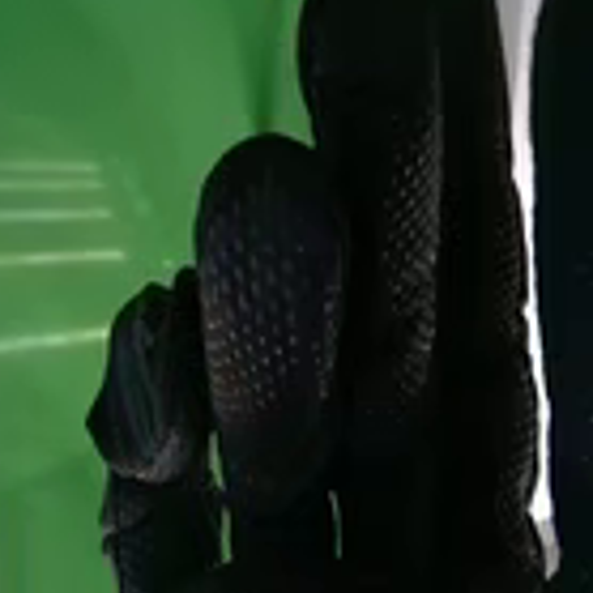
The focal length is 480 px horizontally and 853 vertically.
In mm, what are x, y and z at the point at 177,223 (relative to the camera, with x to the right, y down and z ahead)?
(-299, -102, 1242)

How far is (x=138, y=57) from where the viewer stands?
1129 mm

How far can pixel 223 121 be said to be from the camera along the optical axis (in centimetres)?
123.4

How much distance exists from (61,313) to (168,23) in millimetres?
456

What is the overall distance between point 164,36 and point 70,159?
262 mm

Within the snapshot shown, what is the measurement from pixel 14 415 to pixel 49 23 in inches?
20.11

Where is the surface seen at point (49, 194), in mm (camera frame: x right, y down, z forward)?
(-550, -128, 1113)

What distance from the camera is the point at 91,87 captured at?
1.107 meters

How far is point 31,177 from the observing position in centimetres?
109.7

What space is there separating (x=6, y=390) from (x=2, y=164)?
29.2 cm

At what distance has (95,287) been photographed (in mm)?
1186

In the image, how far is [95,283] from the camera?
1185mm

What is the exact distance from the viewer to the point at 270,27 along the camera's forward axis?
1234 mm

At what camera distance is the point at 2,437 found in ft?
3.797

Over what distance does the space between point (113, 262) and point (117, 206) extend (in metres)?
0.077

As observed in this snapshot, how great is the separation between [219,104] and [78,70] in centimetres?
31.4

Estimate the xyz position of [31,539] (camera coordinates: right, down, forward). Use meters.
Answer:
(-0.650, 0.338, 1.220)

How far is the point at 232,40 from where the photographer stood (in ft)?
3.954
